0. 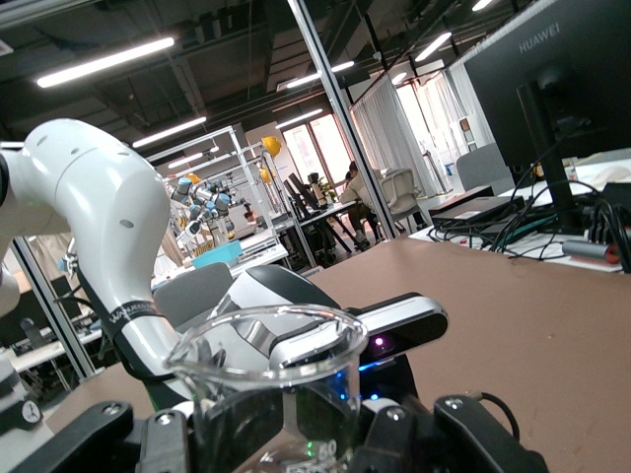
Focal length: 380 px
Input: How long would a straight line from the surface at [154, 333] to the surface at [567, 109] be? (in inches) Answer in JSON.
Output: {"result_in": 34.9}
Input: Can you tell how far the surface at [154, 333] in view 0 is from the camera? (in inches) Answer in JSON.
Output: {"result_in": 14.2}
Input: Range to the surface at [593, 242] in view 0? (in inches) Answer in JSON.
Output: {"result_in": 25.8}
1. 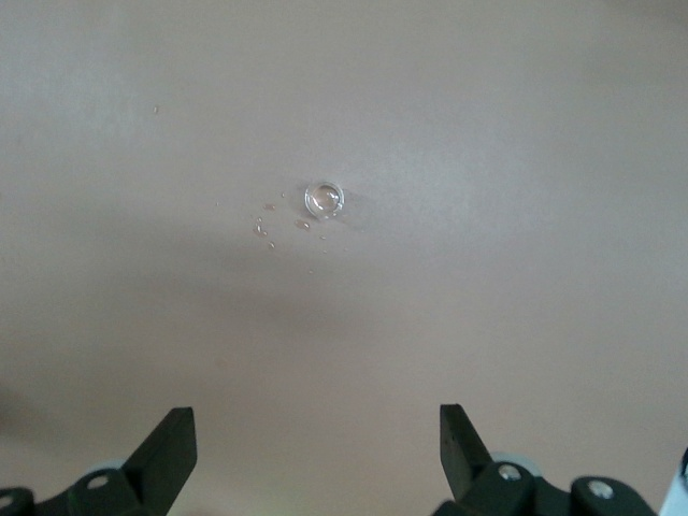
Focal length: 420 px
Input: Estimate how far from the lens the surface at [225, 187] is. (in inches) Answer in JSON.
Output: {"result_in": 23.5}
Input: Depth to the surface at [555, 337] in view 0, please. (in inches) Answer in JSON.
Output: {"result_in": 18.9}
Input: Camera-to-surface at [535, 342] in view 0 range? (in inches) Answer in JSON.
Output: {"result_in": 19.2}
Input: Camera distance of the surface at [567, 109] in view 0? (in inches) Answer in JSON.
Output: {"result_in": 31.4}
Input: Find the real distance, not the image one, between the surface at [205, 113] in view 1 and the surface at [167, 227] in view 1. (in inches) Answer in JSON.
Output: {"result_in": 6.8}
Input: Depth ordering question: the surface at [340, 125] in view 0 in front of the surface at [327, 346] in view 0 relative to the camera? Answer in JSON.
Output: {"result": false}
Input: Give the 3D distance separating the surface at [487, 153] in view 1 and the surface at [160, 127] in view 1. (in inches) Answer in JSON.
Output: {"result_in": 18.4}
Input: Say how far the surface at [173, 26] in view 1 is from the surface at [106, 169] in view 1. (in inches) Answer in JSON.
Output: {"result_in": 8.7}
